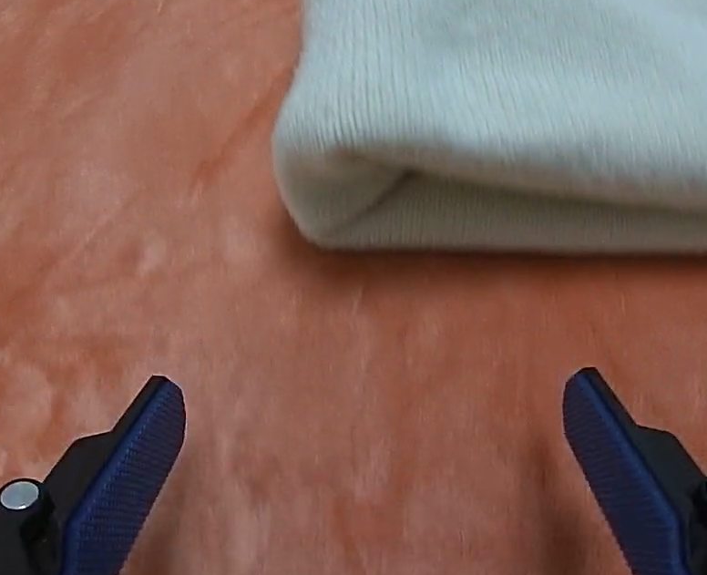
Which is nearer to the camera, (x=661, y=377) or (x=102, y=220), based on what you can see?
(x=661, y=377)

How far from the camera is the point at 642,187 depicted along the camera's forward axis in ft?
0.434

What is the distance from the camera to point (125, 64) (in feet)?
0.726

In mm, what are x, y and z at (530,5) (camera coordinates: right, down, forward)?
(50, -79, 138)

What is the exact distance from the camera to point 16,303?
0.165m

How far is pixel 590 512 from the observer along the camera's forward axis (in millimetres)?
125

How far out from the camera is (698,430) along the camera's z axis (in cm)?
13.1

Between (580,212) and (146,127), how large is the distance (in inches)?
6.23

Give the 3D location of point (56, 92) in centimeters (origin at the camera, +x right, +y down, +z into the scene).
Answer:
(-13.5, -8.4, 21.6)

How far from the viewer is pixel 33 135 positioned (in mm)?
204

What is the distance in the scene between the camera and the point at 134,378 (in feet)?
0.497

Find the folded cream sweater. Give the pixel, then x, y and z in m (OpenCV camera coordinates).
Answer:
[591, 42], at (0.067, -0.068, 0.137)

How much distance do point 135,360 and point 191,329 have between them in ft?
0.064

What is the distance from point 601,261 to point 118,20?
24.3 cm

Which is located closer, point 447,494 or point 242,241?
point 447,494

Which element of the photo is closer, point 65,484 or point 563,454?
point 65,484

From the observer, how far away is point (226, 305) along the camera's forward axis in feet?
0.530

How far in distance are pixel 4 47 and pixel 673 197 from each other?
0.315 metres
